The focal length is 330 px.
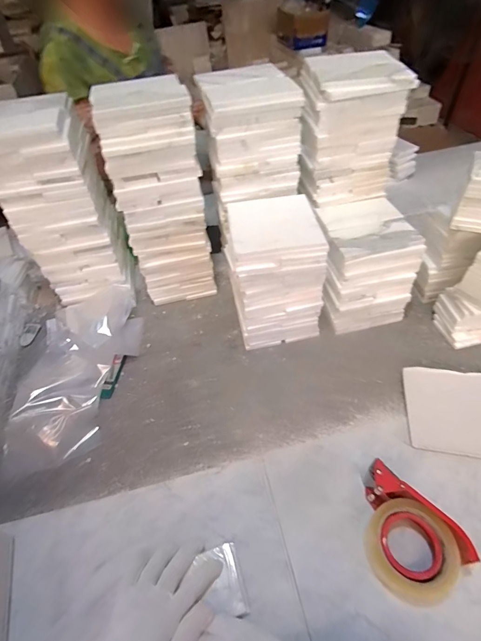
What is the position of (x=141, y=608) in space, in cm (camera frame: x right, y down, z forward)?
(-11.6, 33.8, 39.3)

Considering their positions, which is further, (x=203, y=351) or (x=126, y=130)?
(x=203, y=351)

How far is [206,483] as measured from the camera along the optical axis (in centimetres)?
52.4

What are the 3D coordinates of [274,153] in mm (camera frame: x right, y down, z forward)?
(61, -300, 601)

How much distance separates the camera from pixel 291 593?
0.425 m

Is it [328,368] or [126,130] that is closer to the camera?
[126,130]

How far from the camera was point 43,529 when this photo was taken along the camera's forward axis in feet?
1.632

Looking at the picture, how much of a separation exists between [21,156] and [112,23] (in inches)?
26.49

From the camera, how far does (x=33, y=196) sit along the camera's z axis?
1.888 ft

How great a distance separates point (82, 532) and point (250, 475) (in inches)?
10.29

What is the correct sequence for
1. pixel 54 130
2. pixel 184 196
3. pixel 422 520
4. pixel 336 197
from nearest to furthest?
1. pixel 422 520
2. pixel 54 130
3. pixel 184 196
4. pixel 336 197

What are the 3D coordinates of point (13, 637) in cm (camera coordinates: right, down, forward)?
(-28.4, 39.7, 41.9)

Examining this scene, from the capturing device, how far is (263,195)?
2.129 feet

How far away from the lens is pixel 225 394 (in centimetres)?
62.7

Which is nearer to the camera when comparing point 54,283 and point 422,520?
point 422,520

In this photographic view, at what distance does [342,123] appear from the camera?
587 mm

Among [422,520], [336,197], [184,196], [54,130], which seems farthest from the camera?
[336,197]

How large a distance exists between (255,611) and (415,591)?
0.648 feet

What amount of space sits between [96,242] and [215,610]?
2.020 ft

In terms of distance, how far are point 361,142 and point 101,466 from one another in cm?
73.3

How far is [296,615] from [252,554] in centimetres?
8.1

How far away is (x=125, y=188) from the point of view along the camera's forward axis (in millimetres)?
588

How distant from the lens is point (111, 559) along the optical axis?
1.532 ft
